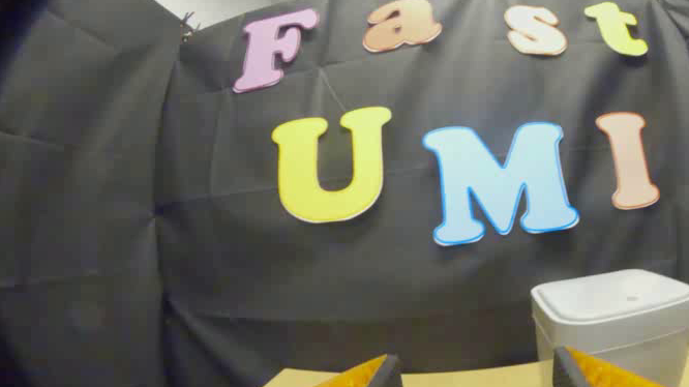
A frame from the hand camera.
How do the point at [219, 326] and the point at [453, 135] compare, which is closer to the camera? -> The point at [453, 135]
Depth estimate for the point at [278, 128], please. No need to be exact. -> About 102 cm
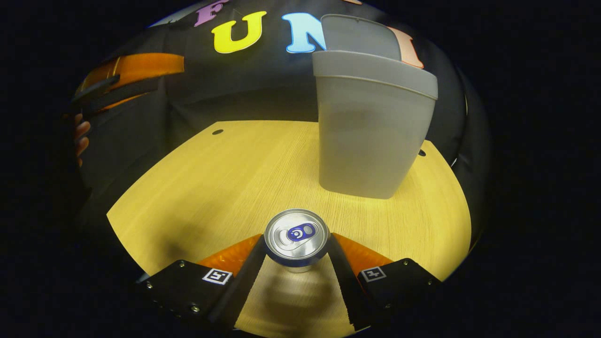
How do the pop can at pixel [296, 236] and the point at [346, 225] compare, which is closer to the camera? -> The pop can at pixel [296, 236]
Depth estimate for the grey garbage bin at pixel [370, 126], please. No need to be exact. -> About 18 cm
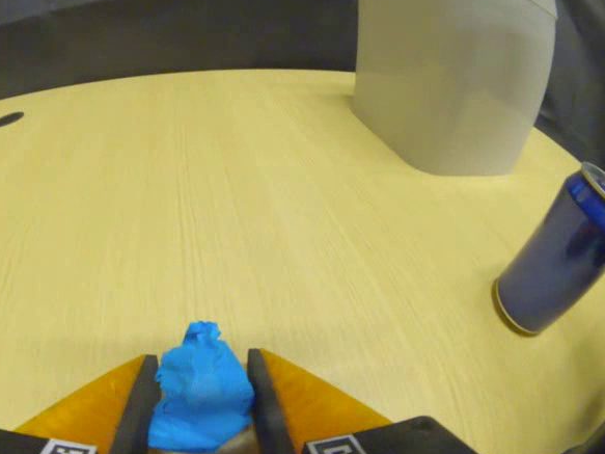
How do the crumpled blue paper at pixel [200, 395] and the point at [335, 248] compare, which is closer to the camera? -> The crumpled blue paper at pixel [200, 395]
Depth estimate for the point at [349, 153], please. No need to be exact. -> About 34 cm
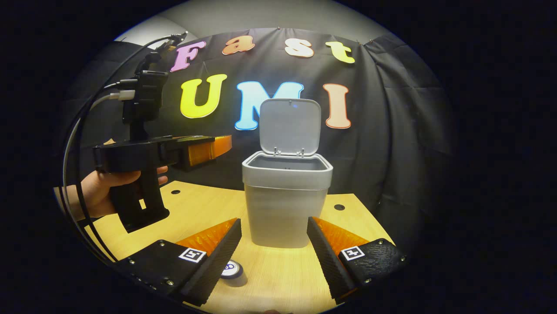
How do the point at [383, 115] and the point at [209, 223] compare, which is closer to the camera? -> The point at [209, 223]
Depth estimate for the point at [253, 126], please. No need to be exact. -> About 65 cm
